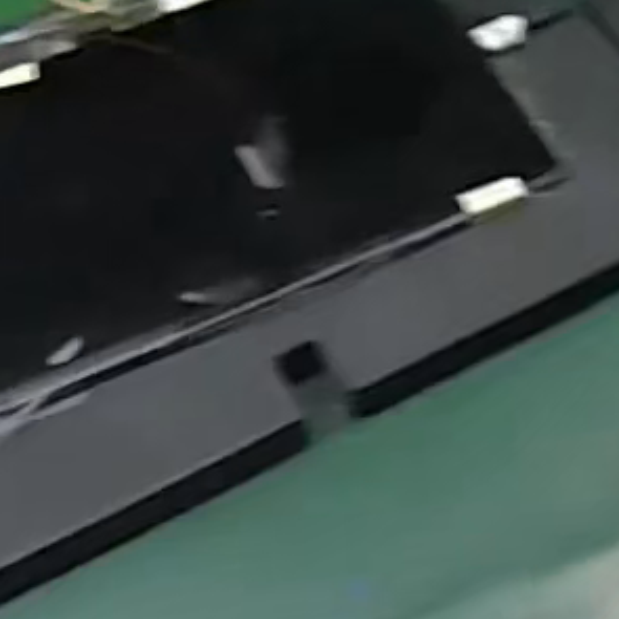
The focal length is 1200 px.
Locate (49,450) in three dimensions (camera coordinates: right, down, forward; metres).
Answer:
(-0.100, 0.054, 0.463)

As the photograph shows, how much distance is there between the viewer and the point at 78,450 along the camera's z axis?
0.465 metres

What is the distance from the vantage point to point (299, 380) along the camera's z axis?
0.475 meters

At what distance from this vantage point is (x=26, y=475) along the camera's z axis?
460 millimetres

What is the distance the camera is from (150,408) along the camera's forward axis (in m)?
0.472

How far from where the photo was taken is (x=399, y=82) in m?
0.834

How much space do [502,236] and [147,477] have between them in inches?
6.79

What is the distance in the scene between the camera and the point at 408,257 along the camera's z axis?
48.9 centimetres

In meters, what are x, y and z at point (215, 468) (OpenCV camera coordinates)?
(-0.036, 0.062, 0.463)

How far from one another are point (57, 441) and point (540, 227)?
21.0cm

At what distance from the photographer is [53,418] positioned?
0.464 meters

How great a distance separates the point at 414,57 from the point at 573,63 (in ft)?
0.958

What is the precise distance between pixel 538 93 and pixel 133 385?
217mm

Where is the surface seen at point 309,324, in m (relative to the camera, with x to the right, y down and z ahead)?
(0.000, 0.006, 0.480)

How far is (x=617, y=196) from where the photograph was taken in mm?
501

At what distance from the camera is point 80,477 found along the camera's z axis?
18.25 inches
